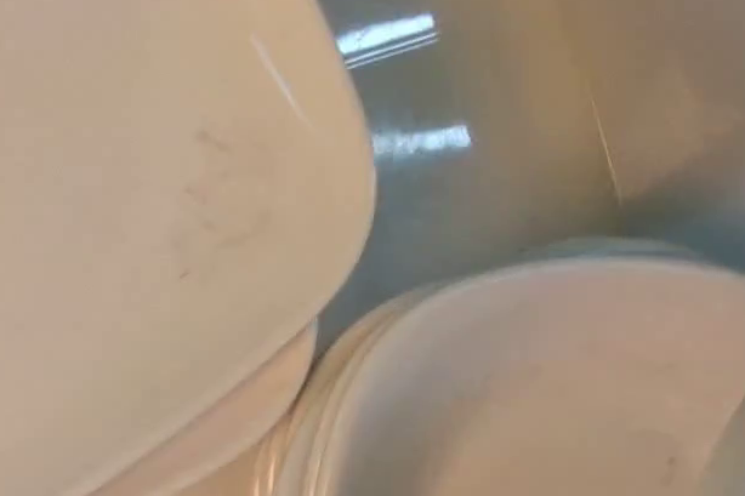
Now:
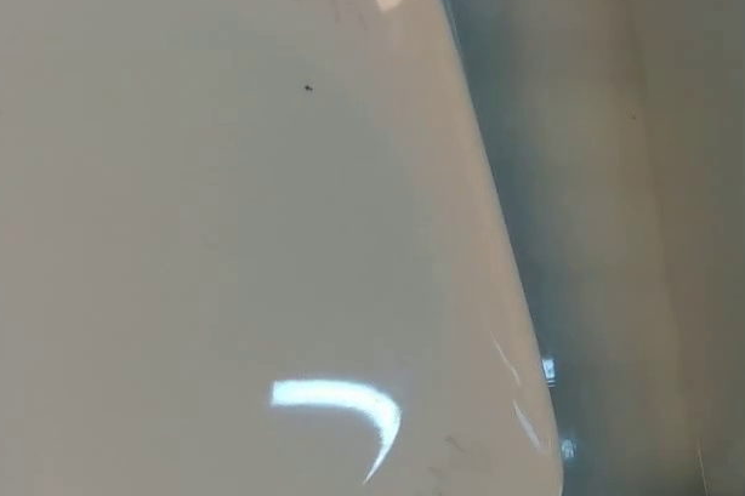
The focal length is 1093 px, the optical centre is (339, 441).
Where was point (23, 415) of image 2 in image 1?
out of view
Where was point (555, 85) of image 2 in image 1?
out of view
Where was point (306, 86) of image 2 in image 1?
out of view
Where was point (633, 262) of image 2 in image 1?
out of view
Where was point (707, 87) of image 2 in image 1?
out of view
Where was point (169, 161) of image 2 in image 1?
out of view
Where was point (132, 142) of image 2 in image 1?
out of view
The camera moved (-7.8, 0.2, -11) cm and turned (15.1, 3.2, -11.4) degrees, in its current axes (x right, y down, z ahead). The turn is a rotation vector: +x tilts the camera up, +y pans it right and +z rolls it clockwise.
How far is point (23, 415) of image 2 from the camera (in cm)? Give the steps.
Match in image 1: out of view, so can't triangulate
Depth by eye ≈ 32.5 cm
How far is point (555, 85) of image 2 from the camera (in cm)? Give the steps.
Match in image 1: out of view, so can't triangulate
Depth by eye ≈ 42.2 cm
